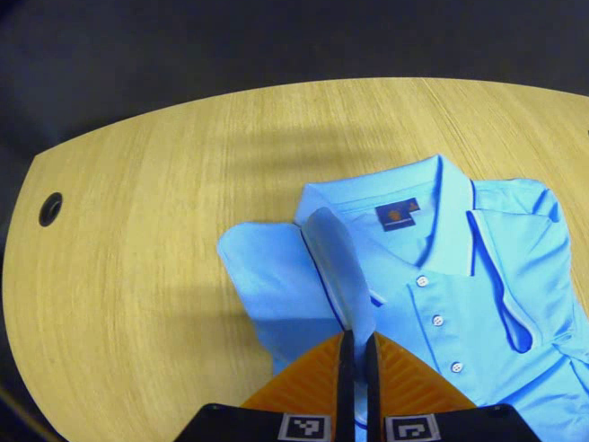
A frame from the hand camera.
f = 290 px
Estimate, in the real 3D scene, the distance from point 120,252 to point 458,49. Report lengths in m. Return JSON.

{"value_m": 0.499}

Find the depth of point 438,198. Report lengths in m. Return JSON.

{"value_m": 0.234}

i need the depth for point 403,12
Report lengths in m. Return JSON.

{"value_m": 0.221}

